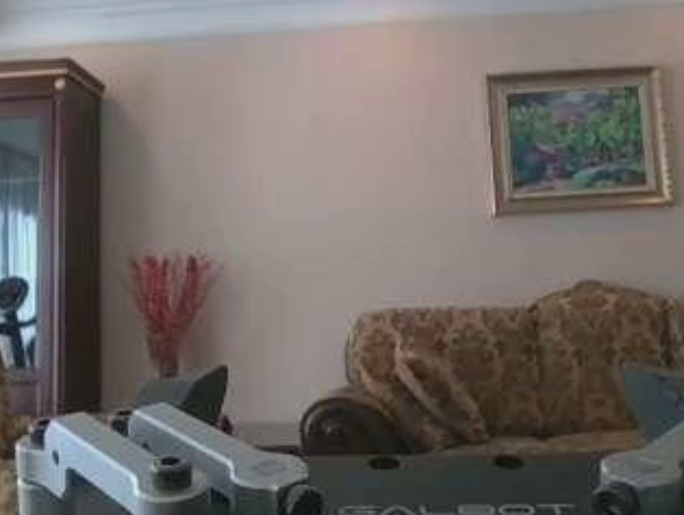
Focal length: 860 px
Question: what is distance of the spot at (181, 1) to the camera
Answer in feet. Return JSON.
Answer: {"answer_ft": 12.4}

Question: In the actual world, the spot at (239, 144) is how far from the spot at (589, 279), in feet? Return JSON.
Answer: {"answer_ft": 5.2}

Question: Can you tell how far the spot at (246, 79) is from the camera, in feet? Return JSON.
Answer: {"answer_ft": 12.3}

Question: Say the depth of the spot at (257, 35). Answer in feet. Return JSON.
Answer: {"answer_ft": 12.4}

